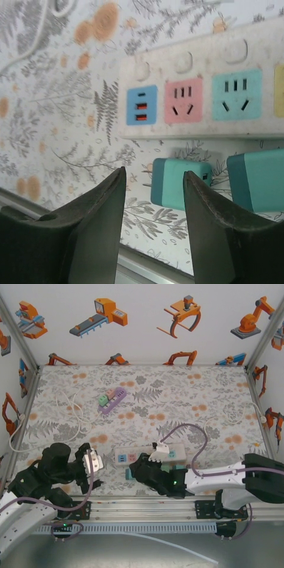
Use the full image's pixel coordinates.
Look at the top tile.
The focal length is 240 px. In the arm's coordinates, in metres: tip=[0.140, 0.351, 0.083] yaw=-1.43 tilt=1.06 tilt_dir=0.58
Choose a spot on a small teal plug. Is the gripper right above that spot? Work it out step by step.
Small teal plug: pixel (178, 181)
Spot straight below the gripper: (206, 170)
Gap right in the picture ~ -0.012 m
Gap up in the picture ~ -0.008 m
Picture right, in the arm's axes = (cos(yaw), sin(yaw)) = (cos(-1.43), sin(-1.43)) = (0.140, -0.990)
Picture up, in the arm's axes = (-sin(yaw), cos(yaw)) = (0.990, 0.140)
Move = gap right * picture right + gap up * picture up = -0.012 * (0.140, -0.990) + (-0.008) * (0.990, 0.140) = (-0.010, 0.011) m
Goal = tip + move = (0.140, 0.351) + (-0.010, 0.011) = (0.130, 0.362) m
Length of the move = sqrt((-0.010)**2 + 0.011**2) = 0.015 m
Lined up (within 0.02 m)? 0.015 < 0.02, so yes
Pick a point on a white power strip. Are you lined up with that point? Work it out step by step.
White power strip: pixel (235, 91)
Spot straight below the gripper: (206, 170)
Gap right in the picture ~ 0.036 m
Gap up in the picture ~ 0.057 m
Picture right, in the arm's axes = (cos(yaw), sin(yaw)) = (cos(-1.43), sin(-1.43)) = (0.140, -0.990)
Picture up, in the arm's axes = (-sin(yaw), cos(yaw)) = (0.990, 0.140)
Move = gap right * picture right + gap up * picture up = 0.036 * (0.140, -0.990) + 0.057 * (0.990, 0.140) = (0.061, -0.028) m
Goal = tip + move = (0.140, 0.351) + (0.061, -0.028) = (0.201, 0.323) m
Length of the move = sqrt(0.061**2 + (-0.028)**2) = 0.067 m
Lined up (within 0.02 m)? 0.067 >= 0.02, so no
